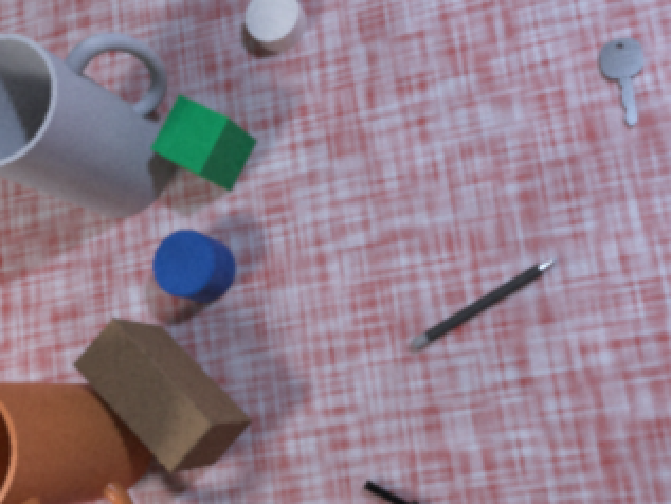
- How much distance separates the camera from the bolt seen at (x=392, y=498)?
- 38cm
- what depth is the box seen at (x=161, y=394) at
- 39cm
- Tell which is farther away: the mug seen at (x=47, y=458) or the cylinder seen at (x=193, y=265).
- the cylinder
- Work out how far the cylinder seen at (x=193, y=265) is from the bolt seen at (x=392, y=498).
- 18cm
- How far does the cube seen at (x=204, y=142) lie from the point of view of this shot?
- 43cm
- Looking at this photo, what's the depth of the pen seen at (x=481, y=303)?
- 38cm
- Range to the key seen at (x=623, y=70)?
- 38cm
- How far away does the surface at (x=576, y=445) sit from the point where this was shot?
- 35cm
